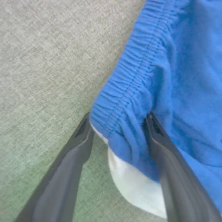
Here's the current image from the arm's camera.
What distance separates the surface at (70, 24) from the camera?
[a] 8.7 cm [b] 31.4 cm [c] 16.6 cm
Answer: a
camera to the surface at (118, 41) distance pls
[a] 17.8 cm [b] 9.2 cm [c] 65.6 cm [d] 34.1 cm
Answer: b
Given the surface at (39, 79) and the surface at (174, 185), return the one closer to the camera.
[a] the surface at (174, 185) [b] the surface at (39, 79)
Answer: a
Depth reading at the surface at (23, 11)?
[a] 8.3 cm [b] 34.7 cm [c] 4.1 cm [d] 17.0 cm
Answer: a
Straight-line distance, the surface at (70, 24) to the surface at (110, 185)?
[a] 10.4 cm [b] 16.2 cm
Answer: a
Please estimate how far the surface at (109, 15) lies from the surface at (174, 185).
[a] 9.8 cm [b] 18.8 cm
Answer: a
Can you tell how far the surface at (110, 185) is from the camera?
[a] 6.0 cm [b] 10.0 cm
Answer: b
